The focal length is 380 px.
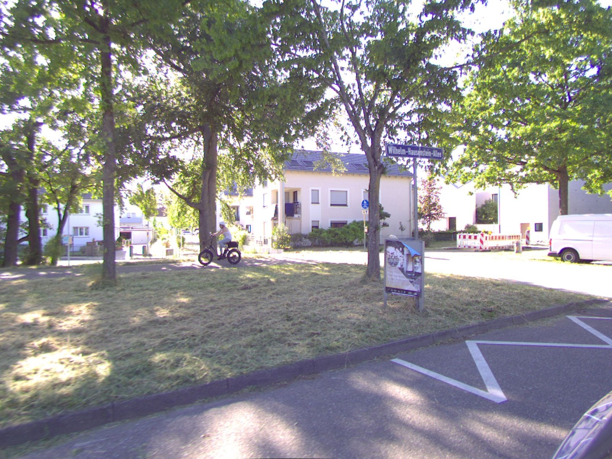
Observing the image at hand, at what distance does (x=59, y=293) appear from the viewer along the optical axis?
7.58 meters

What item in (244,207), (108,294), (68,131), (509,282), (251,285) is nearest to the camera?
(108,294)

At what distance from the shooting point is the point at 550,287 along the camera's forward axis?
9.49 m

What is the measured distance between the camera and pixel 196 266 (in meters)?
13.8

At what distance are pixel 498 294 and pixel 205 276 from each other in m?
6.67

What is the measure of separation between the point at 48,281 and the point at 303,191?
27.3 m

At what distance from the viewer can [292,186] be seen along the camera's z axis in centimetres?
3592

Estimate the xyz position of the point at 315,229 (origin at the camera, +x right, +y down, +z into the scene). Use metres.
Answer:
(0.81, -0.02, 33.41)

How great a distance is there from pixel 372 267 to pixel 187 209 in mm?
18359

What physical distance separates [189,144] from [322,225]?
54.1 ft

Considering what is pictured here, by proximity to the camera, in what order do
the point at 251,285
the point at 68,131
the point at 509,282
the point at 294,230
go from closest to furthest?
the point at 251,285, the point at 509,282, the point at 68,131, the point at 294,230

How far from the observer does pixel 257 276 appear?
9925mm

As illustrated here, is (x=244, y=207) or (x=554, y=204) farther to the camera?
(x=244, y=207)

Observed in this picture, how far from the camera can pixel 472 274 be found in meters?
11.7

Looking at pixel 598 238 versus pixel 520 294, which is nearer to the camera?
pixel 520 294

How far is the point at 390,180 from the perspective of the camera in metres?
39.2

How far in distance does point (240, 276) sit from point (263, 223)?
30.5 m

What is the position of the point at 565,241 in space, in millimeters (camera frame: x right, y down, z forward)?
(11322, 489, 17024)

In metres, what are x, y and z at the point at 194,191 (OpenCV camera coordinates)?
(-6.56, -2.12, 22.03)

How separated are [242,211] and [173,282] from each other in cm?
5184

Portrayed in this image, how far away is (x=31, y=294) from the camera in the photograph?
753 cm

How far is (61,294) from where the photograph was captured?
7459 mm

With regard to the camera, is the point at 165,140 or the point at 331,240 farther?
the point at 331,240
